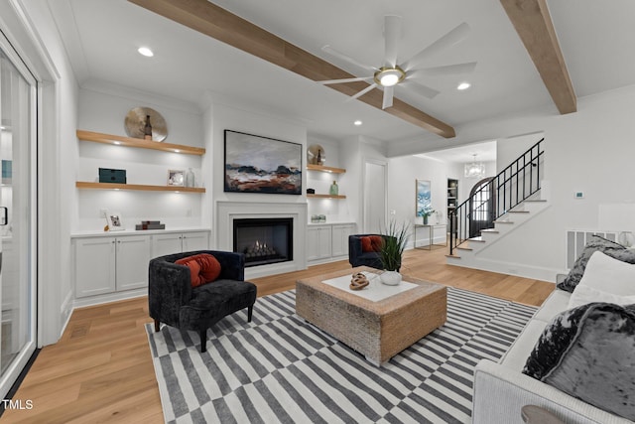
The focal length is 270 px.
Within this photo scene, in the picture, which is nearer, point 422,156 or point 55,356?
point 55,356

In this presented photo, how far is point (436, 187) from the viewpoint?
874 centimetres

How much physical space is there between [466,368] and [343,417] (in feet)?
3.36

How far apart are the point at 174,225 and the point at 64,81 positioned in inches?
83.3

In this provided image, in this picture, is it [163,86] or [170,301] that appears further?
[163,86]

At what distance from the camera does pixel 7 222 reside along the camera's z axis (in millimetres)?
1741

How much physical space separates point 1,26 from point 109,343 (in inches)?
93.1

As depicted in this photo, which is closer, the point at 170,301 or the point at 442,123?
the point at 170,301

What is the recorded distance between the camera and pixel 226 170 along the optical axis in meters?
4.09

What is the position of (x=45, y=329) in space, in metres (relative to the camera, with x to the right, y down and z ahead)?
(-2.28, 0.98, 2.23)

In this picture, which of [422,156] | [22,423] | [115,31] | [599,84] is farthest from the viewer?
[422,156]

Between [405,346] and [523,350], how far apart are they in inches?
34.4

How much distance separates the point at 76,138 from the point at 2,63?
1899 mm

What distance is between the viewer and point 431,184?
8469 millimetres

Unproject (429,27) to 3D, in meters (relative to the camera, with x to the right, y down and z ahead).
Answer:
(1.00, -1.65, 2.39)

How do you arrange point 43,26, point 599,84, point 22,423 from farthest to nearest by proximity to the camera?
1. point 599,84
2. point 43,26
3. point 22,423

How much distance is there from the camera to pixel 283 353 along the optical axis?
2.12 meters

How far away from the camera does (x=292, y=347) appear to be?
2219mm

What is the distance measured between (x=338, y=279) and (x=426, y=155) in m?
6.64

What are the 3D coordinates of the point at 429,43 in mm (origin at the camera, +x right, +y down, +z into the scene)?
(1093, -1652, 2611)

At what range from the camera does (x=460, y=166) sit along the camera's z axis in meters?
9.69

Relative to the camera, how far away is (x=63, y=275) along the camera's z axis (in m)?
2.59

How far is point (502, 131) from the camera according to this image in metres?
4.62
